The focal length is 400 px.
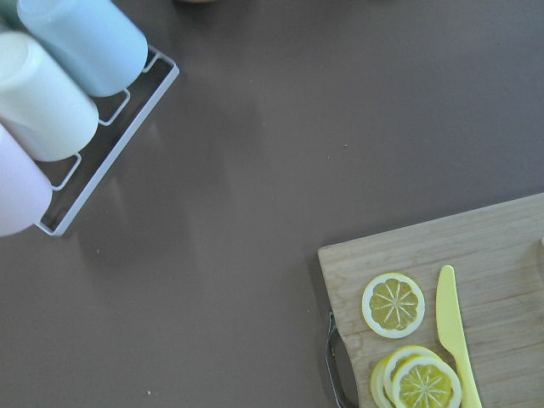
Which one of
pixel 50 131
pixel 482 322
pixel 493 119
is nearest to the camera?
pixel 50 131

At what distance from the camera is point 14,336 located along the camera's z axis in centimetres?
41.8

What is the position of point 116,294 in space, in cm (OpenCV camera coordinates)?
(-16.5, 9.3, 41.6)

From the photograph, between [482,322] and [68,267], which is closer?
[482,322]

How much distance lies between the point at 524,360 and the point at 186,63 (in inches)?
18.06

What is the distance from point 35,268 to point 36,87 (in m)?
0.218

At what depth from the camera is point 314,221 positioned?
0.411 meters

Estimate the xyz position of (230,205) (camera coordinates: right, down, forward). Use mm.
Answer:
(-44, -1, 422)

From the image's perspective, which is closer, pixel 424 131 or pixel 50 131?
pixel 50 131

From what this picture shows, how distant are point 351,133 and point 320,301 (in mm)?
179

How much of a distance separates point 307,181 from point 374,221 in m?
0.081

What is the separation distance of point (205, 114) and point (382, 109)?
194 millimetres

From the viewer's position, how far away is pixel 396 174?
41.2cm

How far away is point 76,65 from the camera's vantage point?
32.8 cm

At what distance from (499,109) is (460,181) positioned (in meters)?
0.090

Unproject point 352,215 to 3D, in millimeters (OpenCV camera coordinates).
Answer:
(83, 9, 408)

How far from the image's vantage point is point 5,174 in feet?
1.011

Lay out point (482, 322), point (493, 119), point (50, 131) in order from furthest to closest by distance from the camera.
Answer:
point (493, 119) > point (482, 322) > point (50, 131)

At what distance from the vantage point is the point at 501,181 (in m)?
0.400

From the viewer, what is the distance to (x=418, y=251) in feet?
1.255

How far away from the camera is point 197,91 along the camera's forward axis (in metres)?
0.449

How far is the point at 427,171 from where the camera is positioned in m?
0.409
